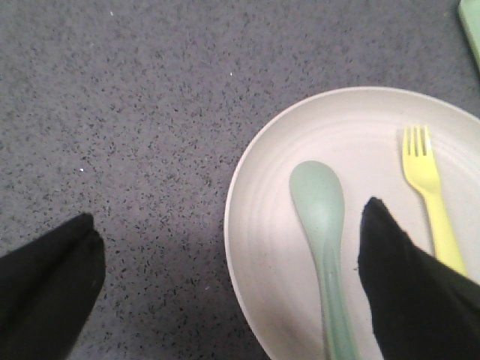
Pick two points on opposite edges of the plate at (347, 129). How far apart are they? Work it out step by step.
Real size ~ 16.5 cm
Edges: (352, 88), (352, 322)
Size in the image = 322 - 88 = 234 px
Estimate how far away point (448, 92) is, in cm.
32.4
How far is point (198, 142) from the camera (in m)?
0.29
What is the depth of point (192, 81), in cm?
31.6
